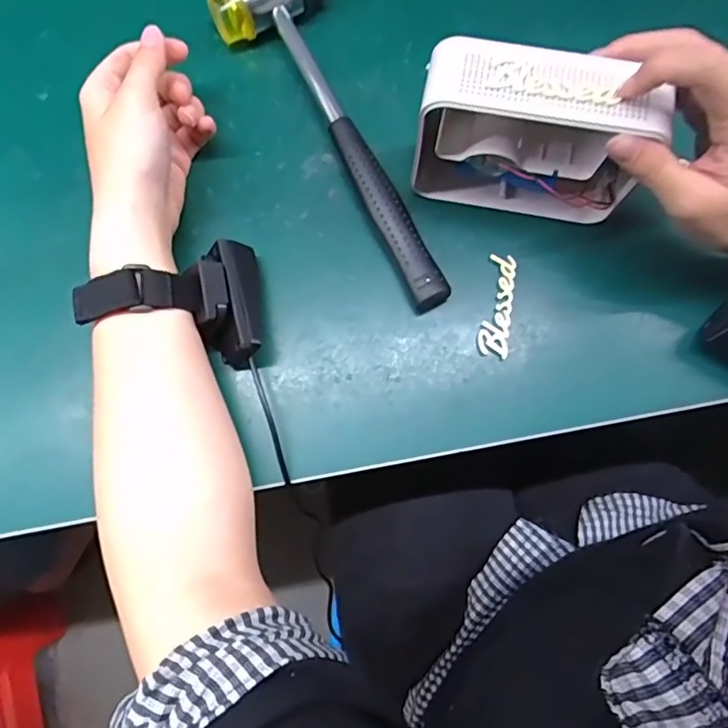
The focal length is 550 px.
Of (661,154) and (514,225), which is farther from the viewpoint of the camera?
(514,225)

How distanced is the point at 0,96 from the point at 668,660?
497 mm

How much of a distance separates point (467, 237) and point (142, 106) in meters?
0.21

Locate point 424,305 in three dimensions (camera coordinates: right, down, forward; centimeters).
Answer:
(3.8, -3.6, 33.9)

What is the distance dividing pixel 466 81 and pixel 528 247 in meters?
0.13

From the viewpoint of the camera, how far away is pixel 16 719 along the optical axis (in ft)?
2.77

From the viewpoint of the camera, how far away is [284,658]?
0.22 metres

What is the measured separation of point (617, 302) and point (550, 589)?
22.1 centimetres

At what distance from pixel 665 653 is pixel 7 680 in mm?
1033

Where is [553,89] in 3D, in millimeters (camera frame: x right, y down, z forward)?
(93, -135, 269)

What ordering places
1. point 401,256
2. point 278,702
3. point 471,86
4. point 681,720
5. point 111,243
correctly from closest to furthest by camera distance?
point 681,720
point 278,702
point 471,86
point 111,243
point 401,256

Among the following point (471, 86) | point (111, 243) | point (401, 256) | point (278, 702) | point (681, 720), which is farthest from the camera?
point (401, 256)

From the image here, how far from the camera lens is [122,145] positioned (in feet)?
0.99

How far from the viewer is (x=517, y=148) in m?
0.31

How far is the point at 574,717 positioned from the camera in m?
0.38

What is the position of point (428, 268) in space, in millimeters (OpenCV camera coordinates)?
(40, -59, 340)

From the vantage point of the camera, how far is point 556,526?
1.458 feet

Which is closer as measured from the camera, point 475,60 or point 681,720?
point 681,720

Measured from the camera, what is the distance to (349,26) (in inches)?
15.58

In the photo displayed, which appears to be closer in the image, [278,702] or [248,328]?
[278,702]

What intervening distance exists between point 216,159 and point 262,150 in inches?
1.25

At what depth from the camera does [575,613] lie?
0.41 m

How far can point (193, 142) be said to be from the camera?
361 millimetres
